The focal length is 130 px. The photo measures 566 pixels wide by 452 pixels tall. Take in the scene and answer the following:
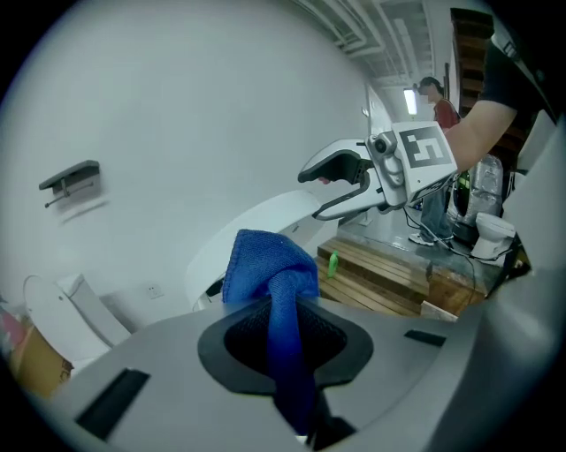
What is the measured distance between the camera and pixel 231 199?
0.66 meters

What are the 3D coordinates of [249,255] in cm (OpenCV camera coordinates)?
(-2.7, 2.3, 10.3)

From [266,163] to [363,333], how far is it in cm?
81.6

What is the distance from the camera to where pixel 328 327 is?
60 millimetres

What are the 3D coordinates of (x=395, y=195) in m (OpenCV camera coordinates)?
(0.144, -0.040, 0.140)

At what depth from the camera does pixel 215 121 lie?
0.50 m

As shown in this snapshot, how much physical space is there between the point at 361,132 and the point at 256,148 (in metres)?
1.58

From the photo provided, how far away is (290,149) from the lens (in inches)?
31.89

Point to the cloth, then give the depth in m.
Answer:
(264, 268), 0.101 m

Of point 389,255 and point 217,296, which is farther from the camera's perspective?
point 389,255

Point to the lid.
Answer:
[264,220]

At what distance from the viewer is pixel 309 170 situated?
0.19 meters

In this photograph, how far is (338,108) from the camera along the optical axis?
1.00m

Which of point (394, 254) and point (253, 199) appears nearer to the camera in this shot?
point (253, 199)

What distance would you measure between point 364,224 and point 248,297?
1752 millimetres

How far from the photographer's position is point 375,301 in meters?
0.76

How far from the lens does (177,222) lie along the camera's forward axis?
0.52 metres

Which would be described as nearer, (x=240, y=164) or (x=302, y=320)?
(x=302, y=320)

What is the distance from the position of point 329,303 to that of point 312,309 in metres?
0.01
